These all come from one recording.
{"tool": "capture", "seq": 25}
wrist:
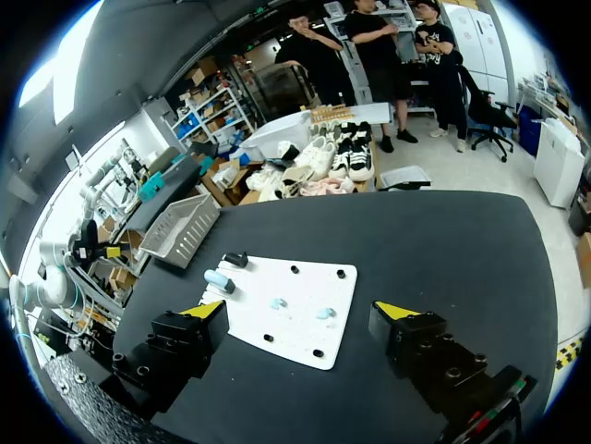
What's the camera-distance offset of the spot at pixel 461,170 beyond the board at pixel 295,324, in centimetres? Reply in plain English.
About 96.2 centimeters.
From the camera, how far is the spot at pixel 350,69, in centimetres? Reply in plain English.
212.5 centimeters from the camera.
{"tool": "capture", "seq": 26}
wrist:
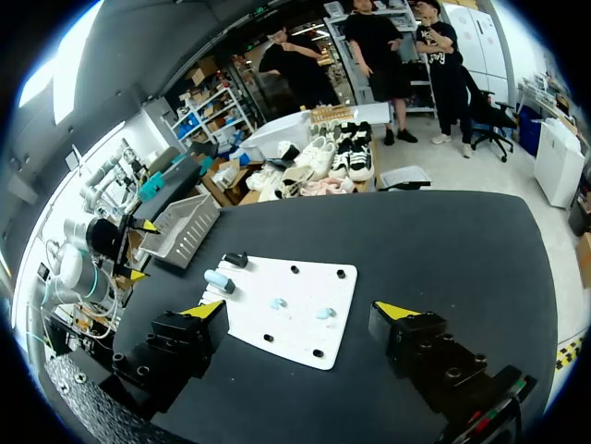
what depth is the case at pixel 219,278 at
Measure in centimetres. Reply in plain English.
Depth: 31.7 centimeters.
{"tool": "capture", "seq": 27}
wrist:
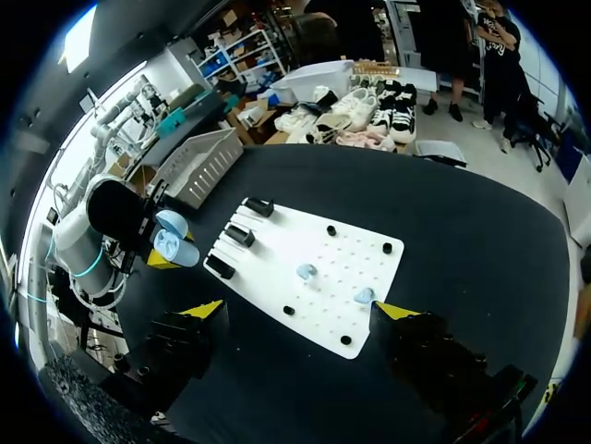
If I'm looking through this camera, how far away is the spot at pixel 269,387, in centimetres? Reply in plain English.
19.5 centimeters from the camera.
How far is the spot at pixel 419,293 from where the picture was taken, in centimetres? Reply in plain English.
Depth: 19.4 centimeters.
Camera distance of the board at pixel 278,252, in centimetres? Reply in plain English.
Approximately 28.5 centimeters.
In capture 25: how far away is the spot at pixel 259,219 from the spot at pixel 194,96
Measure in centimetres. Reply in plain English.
Somewhere around 403.3 centimeters.
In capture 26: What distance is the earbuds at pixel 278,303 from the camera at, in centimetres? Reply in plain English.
27.2 centimeters from the camera.
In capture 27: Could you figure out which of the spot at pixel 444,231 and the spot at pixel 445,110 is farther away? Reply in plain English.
The spot at pixel 445,110 lies farther out.
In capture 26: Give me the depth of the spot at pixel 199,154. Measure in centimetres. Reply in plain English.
345.6 centimeters, roughly.
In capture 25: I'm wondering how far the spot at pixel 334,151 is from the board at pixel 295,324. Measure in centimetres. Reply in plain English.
Roughly 91.6 centimeters.
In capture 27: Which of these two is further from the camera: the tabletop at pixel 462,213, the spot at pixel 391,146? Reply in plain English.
It would be the spot at pixel 391,146.
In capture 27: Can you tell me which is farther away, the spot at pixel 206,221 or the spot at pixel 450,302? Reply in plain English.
Probably the spot at pixel 206,221.
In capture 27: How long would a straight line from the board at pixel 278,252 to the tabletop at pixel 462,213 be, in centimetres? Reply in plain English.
Just about 28.8 centimeters.
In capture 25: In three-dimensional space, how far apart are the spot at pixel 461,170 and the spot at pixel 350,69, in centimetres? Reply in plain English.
I get 222.3 centimeters.
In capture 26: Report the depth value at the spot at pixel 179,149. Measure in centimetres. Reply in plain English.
Depth: 401.7 centimeters.
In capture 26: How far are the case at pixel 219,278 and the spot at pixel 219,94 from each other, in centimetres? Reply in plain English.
Looks like 370.9 centimeters.
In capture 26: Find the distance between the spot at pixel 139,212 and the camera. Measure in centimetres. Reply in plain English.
156.1 centimeters, roughly.
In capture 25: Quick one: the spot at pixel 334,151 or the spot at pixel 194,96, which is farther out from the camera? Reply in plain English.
My answer is the spot at pixel 194,96.
